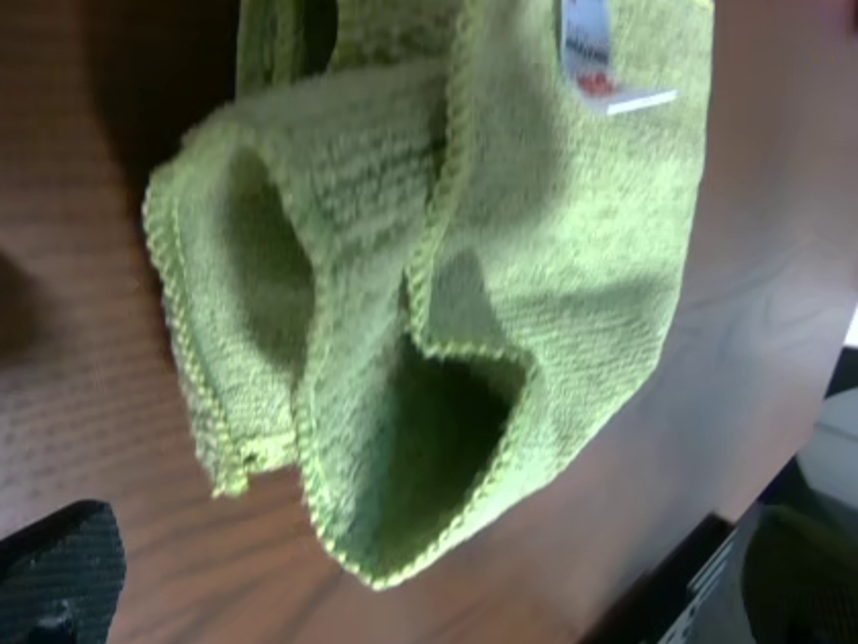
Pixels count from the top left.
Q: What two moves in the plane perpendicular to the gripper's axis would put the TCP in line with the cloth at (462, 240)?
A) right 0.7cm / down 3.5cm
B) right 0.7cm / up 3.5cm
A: B)
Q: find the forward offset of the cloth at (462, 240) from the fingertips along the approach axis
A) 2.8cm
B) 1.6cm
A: A)
